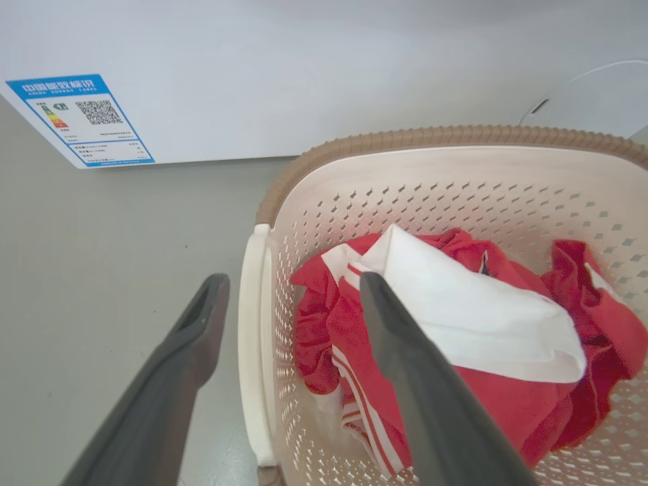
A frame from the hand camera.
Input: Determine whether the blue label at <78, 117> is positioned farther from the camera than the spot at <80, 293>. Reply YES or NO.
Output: NO.
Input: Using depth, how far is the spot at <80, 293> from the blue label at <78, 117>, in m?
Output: Roughly 0.164 meters.
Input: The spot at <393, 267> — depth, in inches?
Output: The depth is 8.9 inches.
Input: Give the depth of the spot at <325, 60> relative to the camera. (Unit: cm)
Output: The camera is 22.5 centimeters from the spot at <325, 60>.
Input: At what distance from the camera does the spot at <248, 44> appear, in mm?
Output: I'd estimate 206 millimeters.
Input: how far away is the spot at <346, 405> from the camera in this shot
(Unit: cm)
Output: About 27.5 centimeters.
